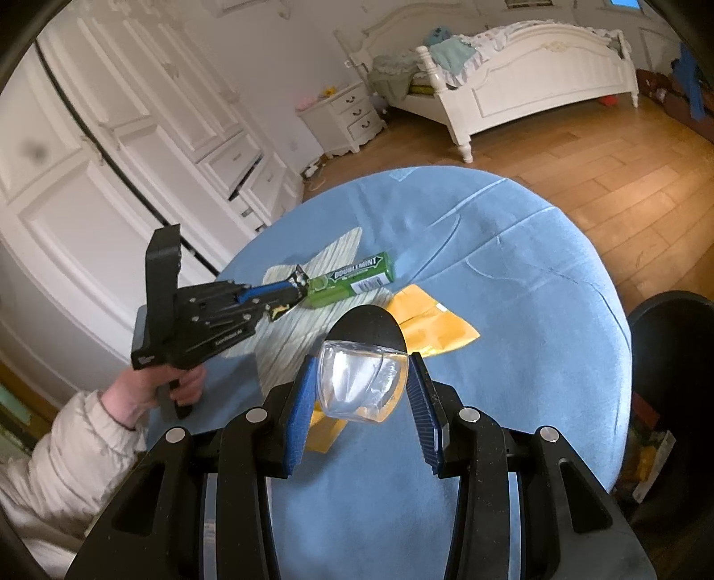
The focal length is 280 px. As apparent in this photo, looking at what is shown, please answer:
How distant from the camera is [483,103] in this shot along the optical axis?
1.087 m

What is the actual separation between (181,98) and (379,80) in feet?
6.190

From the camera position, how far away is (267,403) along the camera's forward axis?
0.278 ft

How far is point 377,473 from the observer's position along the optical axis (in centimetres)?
14.3

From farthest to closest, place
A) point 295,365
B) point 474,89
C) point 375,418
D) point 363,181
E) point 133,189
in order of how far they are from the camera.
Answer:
1. point 474,89
2. point 133,189
3. point 363,181
4. point 295,365
5. point 375,418

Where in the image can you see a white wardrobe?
(112, 147)

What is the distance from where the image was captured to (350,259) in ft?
0.980

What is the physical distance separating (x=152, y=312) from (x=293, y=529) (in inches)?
7.51

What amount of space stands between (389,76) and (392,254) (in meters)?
2.425

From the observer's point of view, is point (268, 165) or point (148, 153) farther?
point (268, 165)

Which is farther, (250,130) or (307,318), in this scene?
(250,130)

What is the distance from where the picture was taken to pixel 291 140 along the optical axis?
7.515ft

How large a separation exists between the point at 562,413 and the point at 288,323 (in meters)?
0.256

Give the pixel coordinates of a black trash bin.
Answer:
(670, 357)

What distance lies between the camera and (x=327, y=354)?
0.123m

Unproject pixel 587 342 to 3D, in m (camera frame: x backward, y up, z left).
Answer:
(-0.121, -0.027, -0.137)

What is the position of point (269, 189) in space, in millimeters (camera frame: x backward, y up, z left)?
(-1354, 580, 479)

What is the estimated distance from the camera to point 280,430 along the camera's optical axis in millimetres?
72

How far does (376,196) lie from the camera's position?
34.8 centimetres
